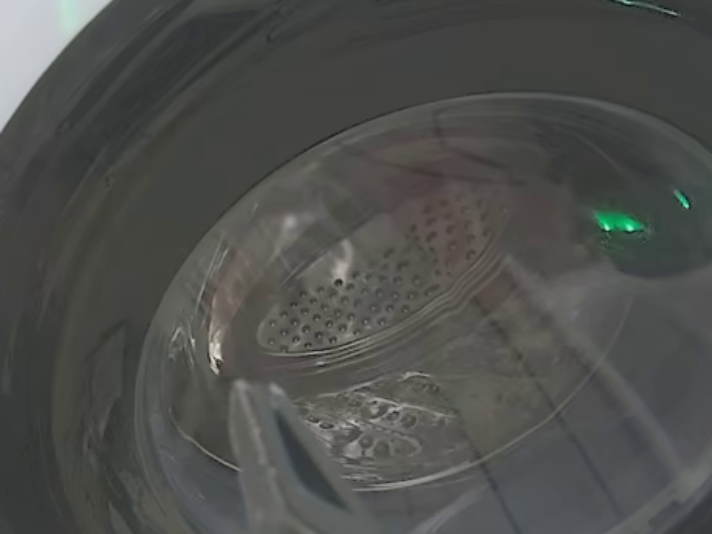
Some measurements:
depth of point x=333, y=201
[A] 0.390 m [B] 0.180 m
A
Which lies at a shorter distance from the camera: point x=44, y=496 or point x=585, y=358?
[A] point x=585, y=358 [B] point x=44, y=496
B
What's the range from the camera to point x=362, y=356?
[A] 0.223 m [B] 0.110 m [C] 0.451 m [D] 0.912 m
C
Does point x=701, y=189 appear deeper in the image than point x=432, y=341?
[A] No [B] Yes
A
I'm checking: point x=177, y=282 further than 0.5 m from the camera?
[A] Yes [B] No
B
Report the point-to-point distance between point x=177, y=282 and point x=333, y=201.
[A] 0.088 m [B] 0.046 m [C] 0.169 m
A
